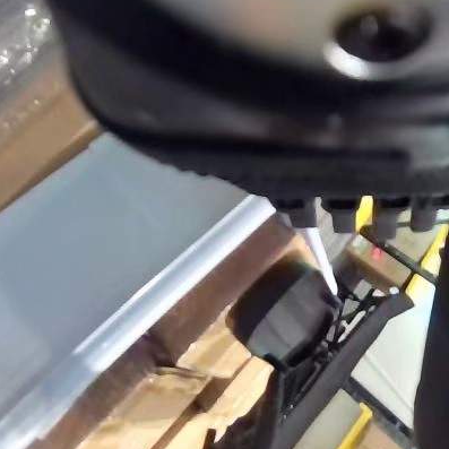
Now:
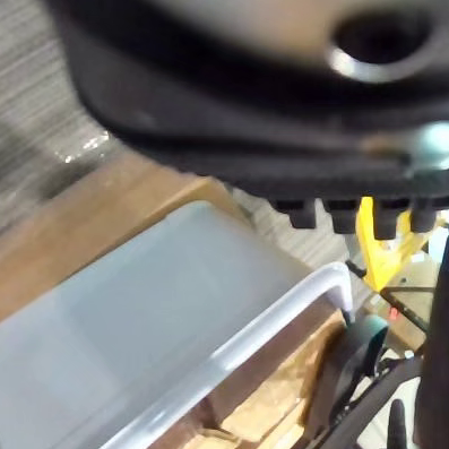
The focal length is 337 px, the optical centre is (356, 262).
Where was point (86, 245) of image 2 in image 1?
out of view
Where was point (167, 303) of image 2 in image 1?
[90, 234]
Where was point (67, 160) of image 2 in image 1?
out of view
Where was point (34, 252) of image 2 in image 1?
out of view
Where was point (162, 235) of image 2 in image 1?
[77, 159]
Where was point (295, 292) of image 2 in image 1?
[235, 205]
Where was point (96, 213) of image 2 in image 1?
[3, 143]
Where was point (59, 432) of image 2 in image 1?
out of view
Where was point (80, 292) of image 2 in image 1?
out of view
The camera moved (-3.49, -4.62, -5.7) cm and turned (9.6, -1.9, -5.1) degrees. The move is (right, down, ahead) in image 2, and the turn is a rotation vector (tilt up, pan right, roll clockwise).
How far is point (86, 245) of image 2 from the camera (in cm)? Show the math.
In image 1: out of view, so can't triangulate
Estimated depth ≈ 53.5 cm
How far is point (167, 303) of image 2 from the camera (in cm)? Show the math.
In image 1: (90, 234)
Lens distortion: small
With the camera's turn undone = (90, 234) rotated by (-9.6, 1.9, 5.1) degrees = (110, 268)
Parallax in x = 110 − 167 = -57 px
Pixels from centre = 110 − 356 = -246 px
Depth = (focal length × move right − pixels from centre × move ahead) / parallax = (337 × (-3.49) − (-246) × (-5.7)) / (-57) = (-1176.13 − 1402.2) / (-57) = -2578.33 / (-57) = 45.2 cm
